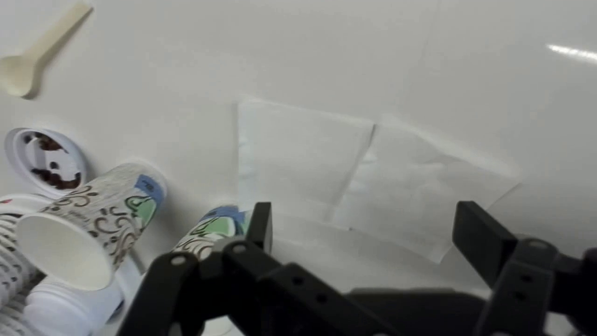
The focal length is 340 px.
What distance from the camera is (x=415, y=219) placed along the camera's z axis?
337mm

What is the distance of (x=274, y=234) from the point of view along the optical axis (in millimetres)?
389

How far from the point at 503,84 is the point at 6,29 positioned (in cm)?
43.8

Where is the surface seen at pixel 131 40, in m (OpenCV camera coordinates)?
(-0.149, -0.113, 0.300)

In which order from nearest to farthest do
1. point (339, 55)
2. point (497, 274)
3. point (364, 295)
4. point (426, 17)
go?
1. point (364, 295)
2. point (497, 274)
3. point (426, 17)
4. point (339, 55)

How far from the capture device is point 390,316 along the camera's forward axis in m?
0.086

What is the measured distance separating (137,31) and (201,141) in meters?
0.110

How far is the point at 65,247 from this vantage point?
31.0 cm

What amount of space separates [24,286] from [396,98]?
1.587ft

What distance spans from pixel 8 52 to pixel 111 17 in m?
0.129

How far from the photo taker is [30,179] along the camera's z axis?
41.0 centimetres

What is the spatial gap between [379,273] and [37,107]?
1.347 feet

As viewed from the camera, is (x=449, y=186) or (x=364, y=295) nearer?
(x=364, y=295)

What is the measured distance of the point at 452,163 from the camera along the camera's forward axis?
0.978 ft

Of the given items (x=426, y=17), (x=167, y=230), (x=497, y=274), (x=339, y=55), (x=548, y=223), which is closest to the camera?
(x=497, y=274)

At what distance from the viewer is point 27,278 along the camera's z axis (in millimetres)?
418

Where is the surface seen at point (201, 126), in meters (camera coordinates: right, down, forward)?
(-0.097, -0.042, 0.333)

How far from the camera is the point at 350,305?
0.263 ft

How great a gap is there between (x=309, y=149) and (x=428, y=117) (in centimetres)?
10.8

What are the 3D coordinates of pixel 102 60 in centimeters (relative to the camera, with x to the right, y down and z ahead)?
(-18.4, -10.1, 31.7)

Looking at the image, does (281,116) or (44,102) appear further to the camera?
(44,102)

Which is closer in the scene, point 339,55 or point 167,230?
point 339,55

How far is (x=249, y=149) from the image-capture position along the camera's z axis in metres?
0.335
